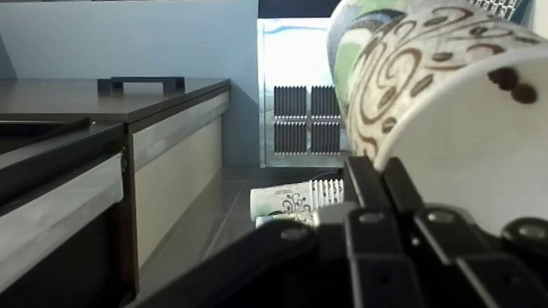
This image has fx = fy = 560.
Estimate how far from the lens the point at x=263, y=78 is. (Unit: meters) Leave out the unit. -> 1.86
What distance separates the point at x=459, y=154 from the camera in meters? Leave out the unit. -> 0.20
Is the point at x=193, y=18 less than 3 m away from where the picture was taken? -> Yes
Give me the range from the camera to the point at x=265, y=11. (Unit: meters) Leave out the unit. -> 1.79
Which object lies further away from the lens, the point at x=208, y=29 or the point at x=262, y=25? -> point at x=208, y=29
From the camera, how far is the point at x=313, y=168 in meters? Leave out the unit. -> 1.96
If you stretched a string from the point at x=459, y=154 straight to the point at x=263, y=78, how long would it be in meters? Leave out the unit. -> 1.69
